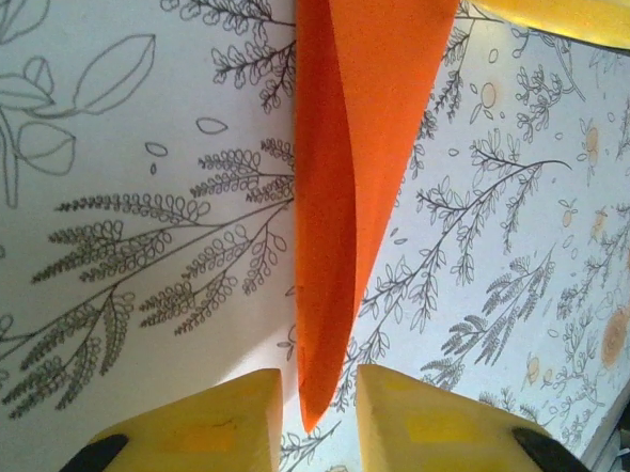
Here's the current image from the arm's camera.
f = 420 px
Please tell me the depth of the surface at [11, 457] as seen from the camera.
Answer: 7.7 centimetres
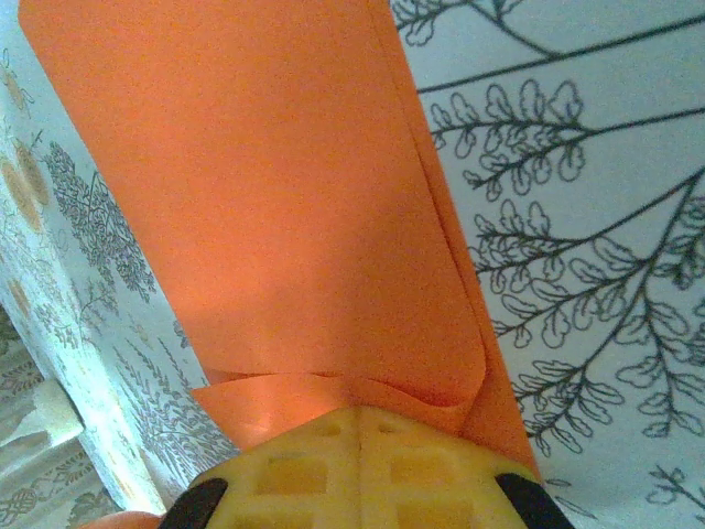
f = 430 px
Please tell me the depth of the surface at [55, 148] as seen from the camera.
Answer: 15.6 centimetres
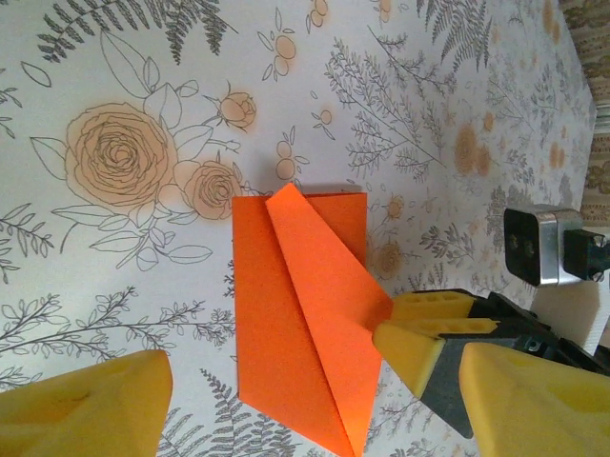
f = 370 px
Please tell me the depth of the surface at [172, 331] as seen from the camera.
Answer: 16.2 centimetres
